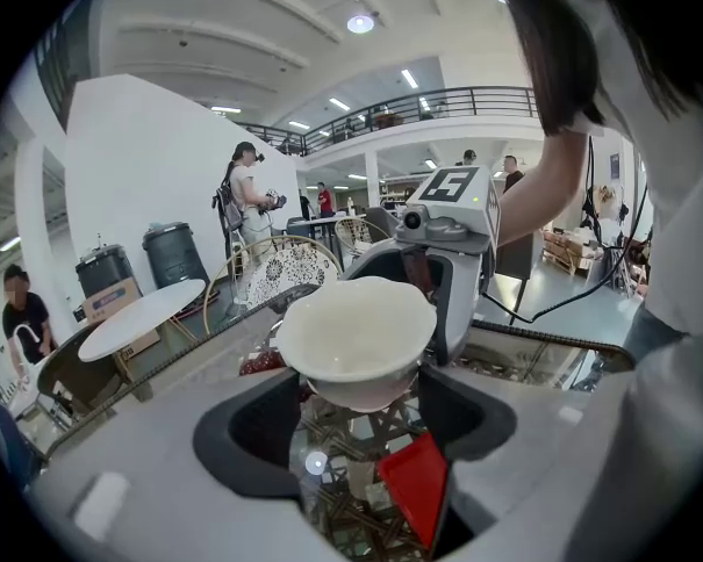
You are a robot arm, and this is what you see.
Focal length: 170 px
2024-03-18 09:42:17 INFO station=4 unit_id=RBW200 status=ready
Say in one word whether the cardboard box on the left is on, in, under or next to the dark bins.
Next
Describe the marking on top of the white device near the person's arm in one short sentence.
It has a black square marker with a white pattern inside it.
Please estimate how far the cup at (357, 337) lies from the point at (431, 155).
About 566 centimeters
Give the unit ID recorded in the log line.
The unit ID is RBW200.
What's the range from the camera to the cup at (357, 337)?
About 11 centimeters
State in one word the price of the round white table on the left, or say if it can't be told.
Unknown
